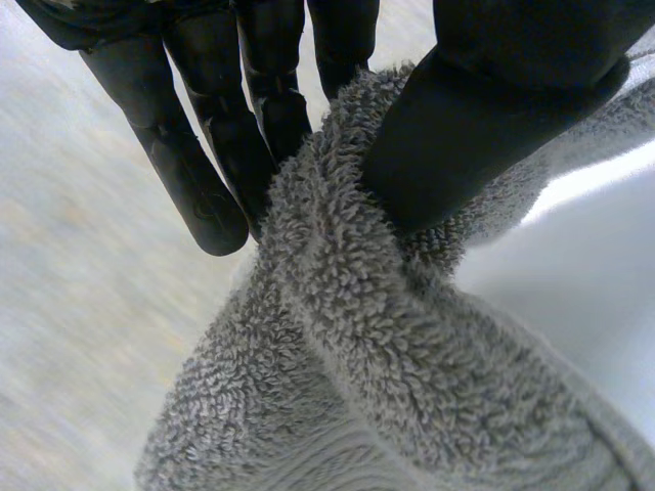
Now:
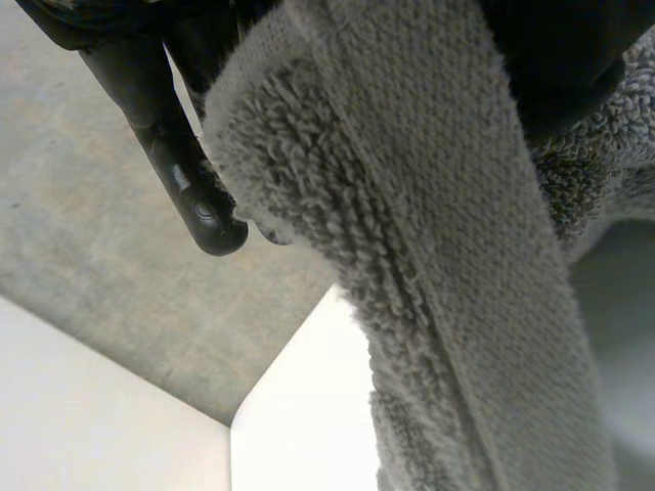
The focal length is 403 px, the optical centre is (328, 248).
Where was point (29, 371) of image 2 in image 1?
out of view
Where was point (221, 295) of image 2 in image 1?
[145, 436]
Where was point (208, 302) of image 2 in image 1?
[124, 445]
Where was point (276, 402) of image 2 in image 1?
out of view
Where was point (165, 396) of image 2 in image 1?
out of view
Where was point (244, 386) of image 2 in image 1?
out of view
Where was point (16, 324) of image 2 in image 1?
out of view
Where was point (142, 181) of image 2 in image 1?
[75, 279]
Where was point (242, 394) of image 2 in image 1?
out of view
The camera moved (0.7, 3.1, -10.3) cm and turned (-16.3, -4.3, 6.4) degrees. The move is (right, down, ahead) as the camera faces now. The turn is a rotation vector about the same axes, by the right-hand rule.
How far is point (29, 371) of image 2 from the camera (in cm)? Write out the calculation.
Same point in image 1: out of view, so can't triangulate
Depth by eye ≈ 51.6 cm
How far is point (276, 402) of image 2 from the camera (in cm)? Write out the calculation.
Same point in image 1: out of view, so can't triangulate
Depth by eye ≈ 59.3 cm
